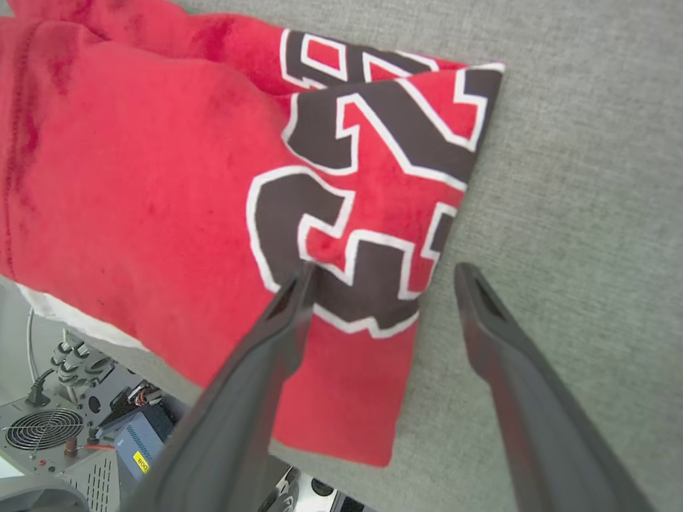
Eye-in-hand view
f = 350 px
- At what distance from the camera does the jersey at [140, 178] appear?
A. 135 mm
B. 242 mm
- A
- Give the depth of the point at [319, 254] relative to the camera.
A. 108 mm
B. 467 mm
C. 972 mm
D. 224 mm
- A
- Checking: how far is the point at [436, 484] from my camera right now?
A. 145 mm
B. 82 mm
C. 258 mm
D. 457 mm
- A
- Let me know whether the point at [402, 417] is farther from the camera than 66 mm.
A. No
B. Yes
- B
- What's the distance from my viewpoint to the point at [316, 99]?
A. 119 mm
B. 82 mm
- A
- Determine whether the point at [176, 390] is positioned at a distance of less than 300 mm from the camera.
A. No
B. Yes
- B
